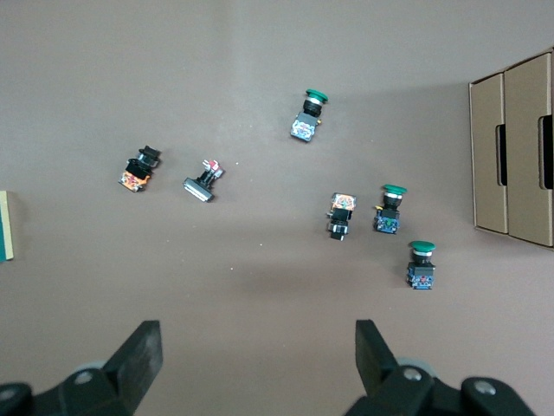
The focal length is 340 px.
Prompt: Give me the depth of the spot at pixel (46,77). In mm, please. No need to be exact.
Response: 555 millimeters

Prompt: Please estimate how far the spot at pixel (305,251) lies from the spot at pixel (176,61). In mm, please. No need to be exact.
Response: 385 millimeters

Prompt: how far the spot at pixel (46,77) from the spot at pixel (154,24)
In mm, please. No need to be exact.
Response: 203 millimeters

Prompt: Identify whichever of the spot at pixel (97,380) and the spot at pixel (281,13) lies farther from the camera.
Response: the spot at pixel (281,13)

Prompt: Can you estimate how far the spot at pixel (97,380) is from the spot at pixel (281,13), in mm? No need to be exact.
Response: 575 millimeters

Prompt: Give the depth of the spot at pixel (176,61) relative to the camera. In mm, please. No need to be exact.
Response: 550 millimeters

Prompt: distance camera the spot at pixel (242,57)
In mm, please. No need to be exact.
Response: 548 millimeters

